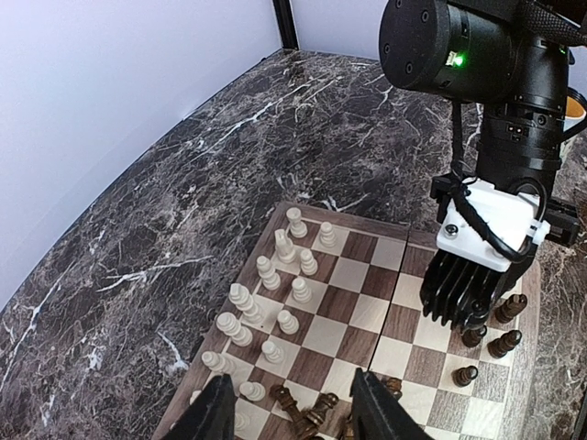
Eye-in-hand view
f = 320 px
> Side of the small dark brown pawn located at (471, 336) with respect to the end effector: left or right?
Right.
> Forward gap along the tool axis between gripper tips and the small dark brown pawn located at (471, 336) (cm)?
9 centimeters.
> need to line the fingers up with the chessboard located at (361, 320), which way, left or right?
Right.
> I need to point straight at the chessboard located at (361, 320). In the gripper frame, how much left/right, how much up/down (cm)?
6 centimeters to the right, 9 centimeters down.
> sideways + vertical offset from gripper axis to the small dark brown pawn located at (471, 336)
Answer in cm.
14 centimeters to the right, 8 centimeters down.
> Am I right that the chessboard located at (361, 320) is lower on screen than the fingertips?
No.
